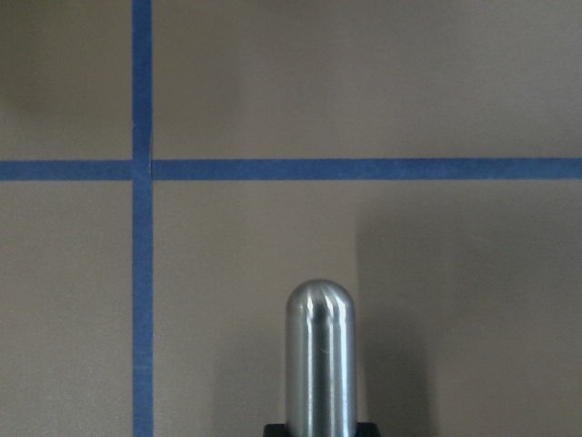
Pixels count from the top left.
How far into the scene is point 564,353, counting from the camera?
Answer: approximately 185 millimeters
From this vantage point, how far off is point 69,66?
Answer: approximately 200 millimeters
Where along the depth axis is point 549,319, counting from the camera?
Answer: approximately 185 millimeters
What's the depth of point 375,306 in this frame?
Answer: approximately 190 millimeters
